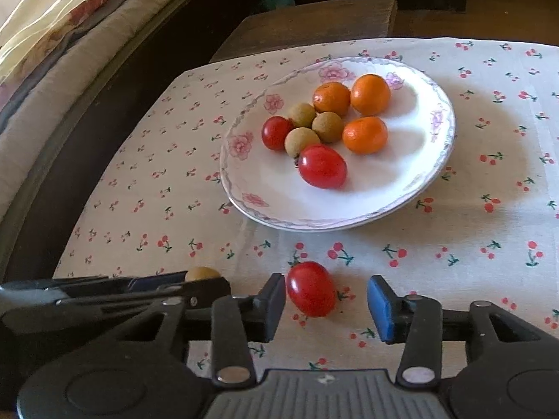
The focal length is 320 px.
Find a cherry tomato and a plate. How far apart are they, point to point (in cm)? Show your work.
Cherry tomato: pixel (310, 288), depth ≈ 17.5 cm
Plate: pixel (276, 211), depth ≈ 22.4 cm
Difference across the image ≈ 5.1 cm
Depth difference = 22.4 - 17.5 = 4.9 cm
Total distance = √(difference across the image² + depth difference²) = √(5.1² + 4.9²) = 7.1 cm
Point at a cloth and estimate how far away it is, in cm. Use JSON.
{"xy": [512, 190], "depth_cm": 19.5}
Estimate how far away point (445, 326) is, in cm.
8.8
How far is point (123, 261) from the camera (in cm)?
25.6
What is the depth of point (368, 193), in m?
0.219
